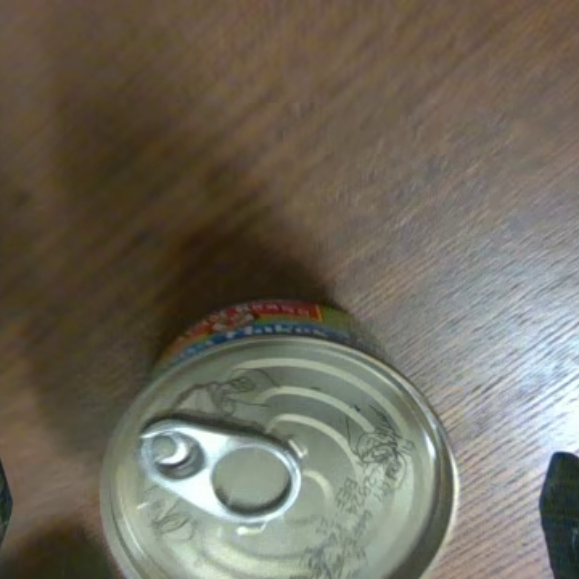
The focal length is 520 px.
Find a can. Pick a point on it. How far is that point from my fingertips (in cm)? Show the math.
Where the fingertips would meet: at (277, 479), depth ≈ 9.5 cm
Can: at (280, 475), depth ≈ 10.9 cm
Ahead = object depth - fingertip depth = 10.9 - 9.5 = 1.4 cm
Right of the fingertips ≈ 0.1 cm
Down from the fingertips ≈ 0.4 cm
Straight-line distance = sqrt(ahead^2 + right^2 + down^2) = sqrt(1.4^2 + 0.1^2 + 0.4^2) = 1.5 cm
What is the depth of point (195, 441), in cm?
10.5
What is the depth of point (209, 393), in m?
0.103
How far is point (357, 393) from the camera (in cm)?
10.4
